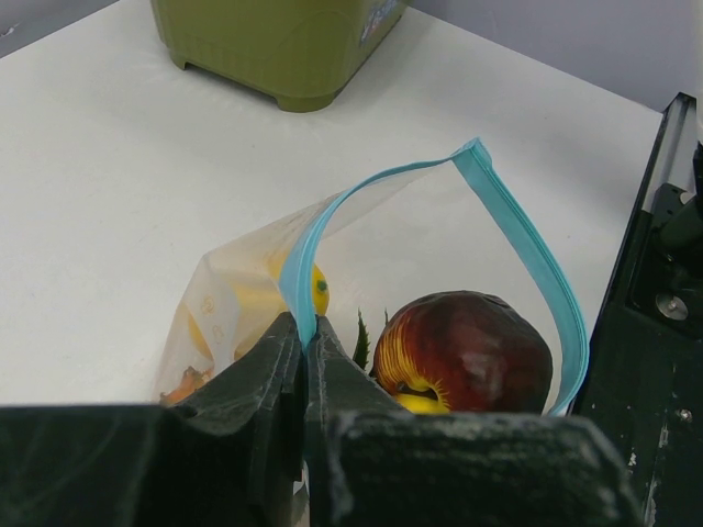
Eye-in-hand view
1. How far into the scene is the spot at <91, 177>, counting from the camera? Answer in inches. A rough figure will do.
About 18 inches.
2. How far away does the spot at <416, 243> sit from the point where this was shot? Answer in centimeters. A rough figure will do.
I'd say 46 centimeters.
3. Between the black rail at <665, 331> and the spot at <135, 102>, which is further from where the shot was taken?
The spot at <135, 102>, I'd say.
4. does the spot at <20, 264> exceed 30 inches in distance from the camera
No.
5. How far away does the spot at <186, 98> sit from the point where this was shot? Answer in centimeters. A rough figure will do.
Depth: 54 centimeters.
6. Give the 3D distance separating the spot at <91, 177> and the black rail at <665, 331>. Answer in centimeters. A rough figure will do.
Roughly 56 centimeters in a straight line.
